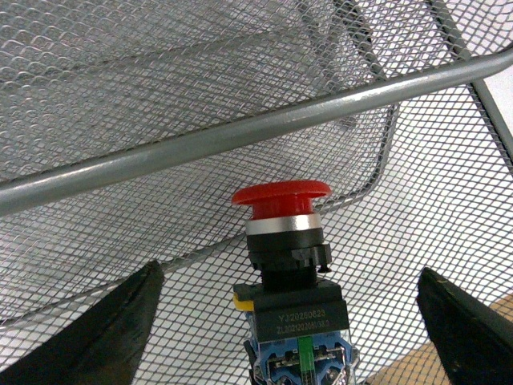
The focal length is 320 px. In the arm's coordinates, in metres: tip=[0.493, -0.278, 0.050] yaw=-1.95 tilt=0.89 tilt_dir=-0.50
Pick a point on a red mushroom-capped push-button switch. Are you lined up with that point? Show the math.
Red mushroom-capped push-button switch: at (288, 241)
Where the gripper would land if lowered straight down: (274, 270)
Gap right in the picture: about 0.004 m
Gap up in the picture: about 0.009 m
Picture right, in the arm's axes = (cos(yaw), sin(yaw)) = (cos(-1.95), sin(-1.95)) = (-0.370, -0.929)
Picture up, in the arm's axes = (-sin(yaw), cos(yaw)) = (0.929, -0.370)
Move = gap right * picture right + gap up * picture up = 0.004 * (-0.370, -0.929) + 0.009 * (0.929, -0.370) = (0.007, -0.007) m
Target = tip + move = (0.493, -0.278) + (0.007, -0.007) = (0.500, -0.285) m
Distance to move = sqrt(0.007^2 + (-0.007)^2) = 0.010 m
Lined up (within 0.02 m)? 0.010 < 0.02, so yes
